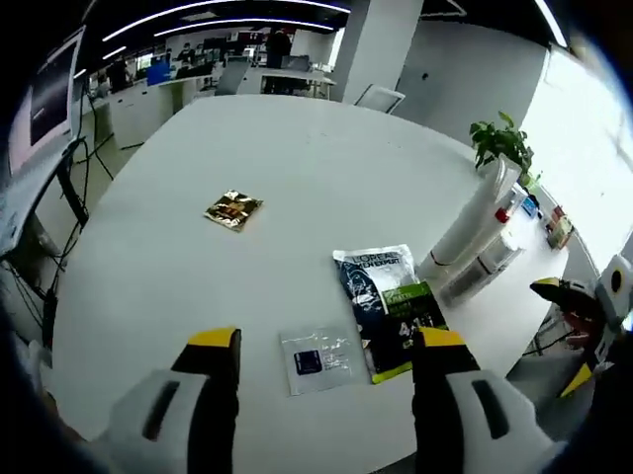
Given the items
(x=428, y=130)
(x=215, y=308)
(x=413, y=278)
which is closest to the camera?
(x=215, y=308)

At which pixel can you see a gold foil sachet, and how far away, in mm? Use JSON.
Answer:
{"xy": [233, 209], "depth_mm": 274}

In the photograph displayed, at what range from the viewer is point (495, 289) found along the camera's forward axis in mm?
272

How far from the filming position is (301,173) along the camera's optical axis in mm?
365

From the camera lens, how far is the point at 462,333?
20.8 cm

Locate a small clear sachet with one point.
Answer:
(316, 361)

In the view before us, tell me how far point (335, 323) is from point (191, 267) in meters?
0.17

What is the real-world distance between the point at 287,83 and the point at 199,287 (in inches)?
132.58

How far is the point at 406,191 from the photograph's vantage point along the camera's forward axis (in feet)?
1.33

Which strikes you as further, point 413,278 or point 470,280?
point 413,278

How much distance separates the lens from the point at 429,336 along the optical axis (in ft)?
0.28

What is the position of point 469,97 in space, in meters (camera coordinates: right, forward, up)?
(1.925, 1.720, 1.808)

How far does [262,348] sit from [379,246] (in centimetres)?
19.9

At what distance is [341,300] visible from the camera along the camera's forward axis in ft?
0.71

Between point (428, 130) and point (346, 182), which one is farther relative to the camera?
point (428, 130)

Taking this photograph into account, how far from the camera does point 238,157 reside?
0.37m

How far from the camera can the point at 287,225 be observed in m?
0.28

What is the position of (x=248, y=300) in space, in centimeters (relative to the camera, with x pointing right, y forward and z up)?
(-7.3, 19.7, -6.5)

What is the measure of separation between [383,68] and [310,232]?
296.7 cm
